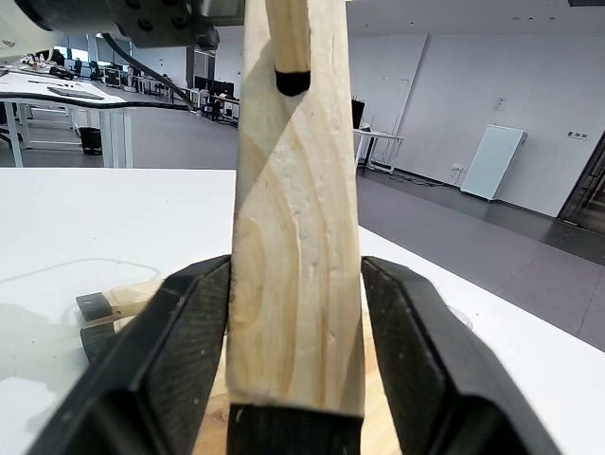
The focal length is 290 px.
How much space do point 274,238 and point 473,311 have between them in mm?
393

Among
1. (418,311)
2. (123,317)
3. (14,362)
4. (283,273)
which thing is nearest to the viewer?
(418,311)

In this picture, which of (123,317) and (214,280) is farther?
(123,317)

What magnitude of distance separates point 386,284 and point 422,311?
16mm

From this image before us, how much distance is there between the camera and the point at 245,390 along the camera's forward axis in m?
0.076

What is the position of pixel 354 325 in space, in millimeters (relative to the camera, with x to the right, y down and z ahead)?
(15, 28, 82)

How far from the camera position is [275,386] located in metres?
0.077

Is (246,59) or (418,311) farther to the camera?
(246,59)

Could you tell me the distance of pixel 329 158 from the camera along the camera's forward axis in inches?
3.71

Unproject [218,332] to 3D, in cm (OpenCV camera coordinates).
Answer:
(-2.4, 2.9, 7.9)

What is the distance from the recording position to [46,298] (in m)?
0.262

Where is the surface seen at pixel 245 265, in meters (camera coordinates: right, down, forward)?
(-0.018, 0.012, 0.088)

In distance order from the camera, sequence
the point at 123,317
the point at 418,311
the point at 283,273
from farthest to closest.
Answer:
the point at 123,317, the point at 283,273, the point at 418,311

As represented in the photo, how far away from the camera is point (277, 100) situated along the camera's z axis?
0.097 m

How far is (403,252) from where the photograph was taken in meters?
0.527

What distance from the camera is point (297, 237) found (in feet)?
0.288

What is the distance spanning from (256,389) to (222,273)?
0.109 ft

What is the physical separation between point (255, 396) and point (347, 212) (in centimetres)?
5.9

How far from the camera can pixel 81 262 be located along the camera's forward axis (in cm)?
32.1

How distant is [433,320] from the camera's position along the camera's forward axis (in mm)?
60

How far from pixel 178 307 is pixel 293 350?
35 millimetres

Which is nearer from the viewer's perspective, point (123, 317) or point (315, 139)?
point (315, 139)
